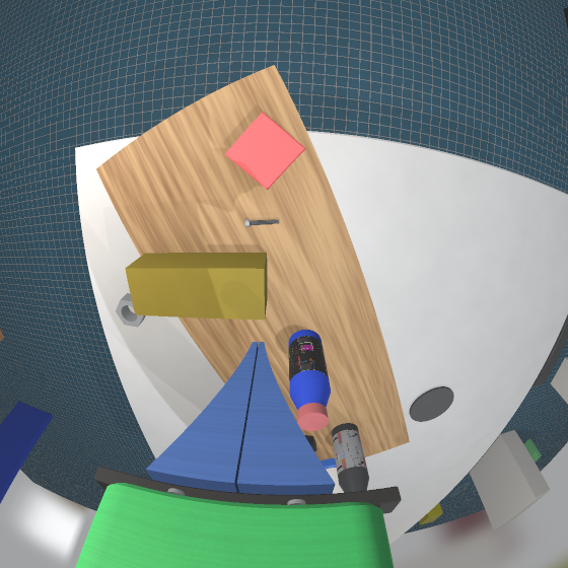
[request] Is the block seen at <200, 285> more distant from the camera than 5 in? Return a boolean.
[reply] true
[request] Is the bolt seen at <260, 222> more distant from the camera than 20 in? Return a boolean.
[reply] false
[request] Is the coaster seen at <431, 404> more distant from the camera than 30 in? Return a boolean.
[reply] false
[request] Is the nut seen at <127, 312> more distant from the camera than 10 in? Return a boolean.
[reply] true
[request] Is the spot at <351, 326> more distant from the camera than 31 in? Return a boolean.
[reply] false
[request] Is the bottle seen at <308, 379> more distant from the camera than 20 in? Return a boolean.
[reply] false
